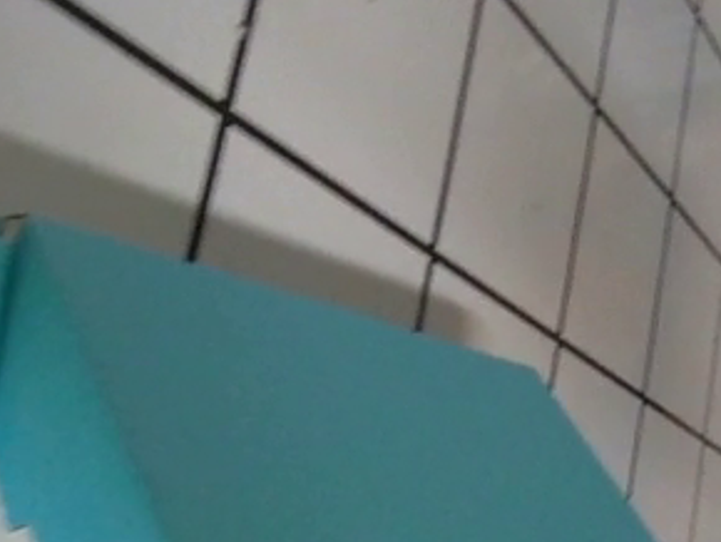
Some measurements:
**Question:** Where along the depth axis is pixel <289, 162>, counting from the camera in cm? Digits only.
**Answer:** 25.9

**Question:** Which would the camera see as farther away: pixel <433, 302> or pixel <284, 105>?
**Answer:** pixel <433, 302>

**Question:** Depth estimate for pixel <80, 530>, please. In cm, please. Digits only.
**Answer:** 14.8

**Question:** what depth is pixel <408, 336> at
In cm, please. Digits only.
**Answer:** 25.1

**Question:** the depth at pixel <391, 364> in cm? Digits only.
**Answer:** 23.2

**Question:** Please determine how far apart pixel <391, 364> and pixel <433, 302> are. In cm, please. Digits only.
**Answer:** 8.7

